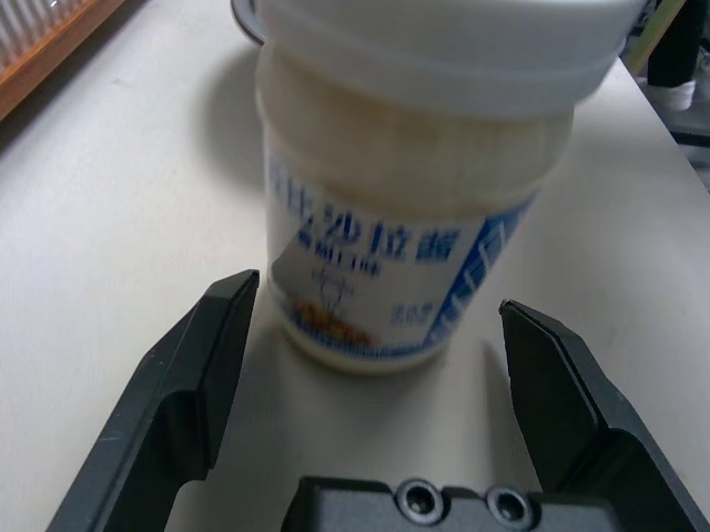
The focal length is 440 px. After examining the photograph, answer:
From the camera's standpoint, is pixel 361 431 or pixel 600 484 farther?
pixel 361 431

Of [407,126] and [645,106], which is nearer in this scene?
[407,126]

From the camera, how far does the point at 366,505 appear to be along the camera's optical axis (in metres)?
0.057

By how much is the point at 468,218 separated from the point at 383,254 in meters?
0.015

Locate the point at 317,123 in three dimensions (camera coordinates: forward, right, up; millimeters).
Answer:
(65, -5, 22)

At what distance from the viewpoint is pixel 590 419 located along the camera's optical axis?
70 mm

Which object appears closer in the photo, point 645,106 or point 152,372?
point 152,372

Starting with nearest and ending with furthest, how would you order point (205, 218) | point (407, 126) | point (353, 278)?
point (407, 126) < point (353, 278) < point (205, 218)

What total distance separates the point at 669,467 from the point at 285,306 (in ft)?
0.252

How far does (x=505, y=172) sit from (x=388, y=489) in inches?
1.98

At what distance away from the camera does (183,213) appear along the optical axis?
145mm

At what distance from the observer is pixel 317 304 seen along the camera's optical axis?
0.301ft

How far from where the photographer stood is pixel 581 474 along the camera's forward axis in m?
0.075

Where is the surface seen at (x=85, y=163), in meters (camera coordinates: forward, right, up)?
(0.158, -0.098, 0.039)

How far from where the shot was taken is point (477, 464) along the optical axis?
0.102 m

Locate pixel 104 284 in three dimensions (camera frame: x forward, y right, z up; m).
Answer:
(0.124, -0.071, -0.004)

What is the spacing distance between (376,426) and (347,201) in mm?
61

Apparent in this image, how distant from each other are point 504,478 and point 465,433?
0.013 metres

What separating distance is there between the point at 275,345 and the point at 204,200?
6.2cm

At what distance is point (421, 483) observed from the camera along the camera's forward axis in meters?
0.062

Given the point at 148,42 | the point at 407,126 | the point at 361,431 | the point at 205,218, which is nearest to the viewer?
the point at 407,126

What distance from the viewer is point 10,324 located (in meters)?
0.115

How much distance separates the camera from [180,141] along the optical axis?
17.2cm
